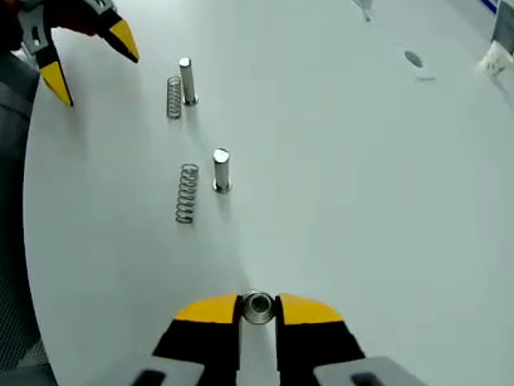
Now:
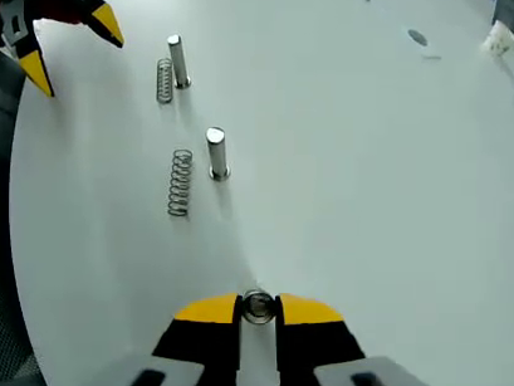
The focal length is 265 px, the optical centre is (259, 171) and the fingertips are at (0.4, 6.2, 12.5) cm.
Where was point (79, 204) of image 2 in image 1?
[92, 208]
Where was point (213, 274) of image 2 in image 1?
[213, 277]
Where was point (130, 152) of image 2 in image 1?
[141, 163]
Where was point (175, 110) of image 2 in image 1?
[183, 125]
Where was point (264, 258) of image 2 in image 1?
[263, 263]
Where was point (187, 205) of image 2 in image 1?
[193, 214]
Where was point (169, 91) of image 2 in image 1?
[177, 107]
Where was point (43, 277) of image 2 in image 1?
[54, 275]
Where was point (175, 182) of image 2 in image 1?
[183, 193]
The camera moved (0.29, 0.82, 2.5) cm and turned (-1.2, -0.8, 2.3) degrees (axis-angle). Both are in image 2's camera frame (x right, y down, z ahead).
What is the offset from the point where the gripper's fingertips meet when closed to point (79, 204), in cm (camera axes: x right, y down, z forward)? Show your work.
In image 1: (92, 208)
Lens distortion: too large to triangulate
Depth by eye ≈ 19.0 cm
Right of the camera ≈ -15.6 cm
Down from the camera ≈ 2.8 cm
From the fingertips = (right, down, depth) − fingertips = (-15.6, 2.8, 19.0) − (0.4, 6.2, 12.5) = (-16.0, -3.4, 6.5) cm
Would closing now pinch that exact spot? no
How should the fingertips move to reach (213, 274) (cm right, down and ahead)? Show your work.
In image 1: (213, 277)
Lens distortion: small
Without the rotation = (213, 277) rotated by (1.2, 0.8, -2.3) degrees = (221, 272)
Disparity in x = 221 − 213 = 8 px, too small to triangulate
Depth by eye ≈ 18.1 cm
Right of the camera ≈ -3.4 cm
Down from the camera ≈ 7.5 cm
From the fingertips = (right, down, depth) − fingertips = (-3.4, 7.5, 18.1) − (0.4, 6.2, 12.5) = (-3.8, 1.3, 5.6) cm
Would closing now pinch that exact spot? no
